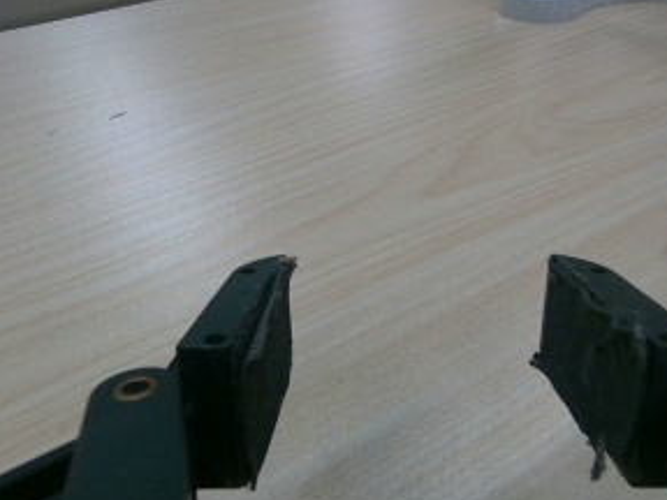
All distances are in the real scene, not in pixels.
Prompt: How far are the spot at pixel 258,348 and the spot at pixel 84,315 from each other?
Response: roughly 118 millimeters

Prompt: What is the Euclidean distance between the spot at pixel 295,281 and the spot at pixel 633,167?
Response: roughly 145 millimeters

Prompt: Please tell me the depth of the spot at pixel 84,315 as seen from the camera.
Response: roughly 171 millimeters

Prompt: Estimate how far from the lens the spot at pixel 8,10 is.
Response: roughly 1047 millimeters

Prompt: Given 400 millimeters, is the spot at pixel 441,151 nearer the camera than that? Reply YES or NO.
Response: YES

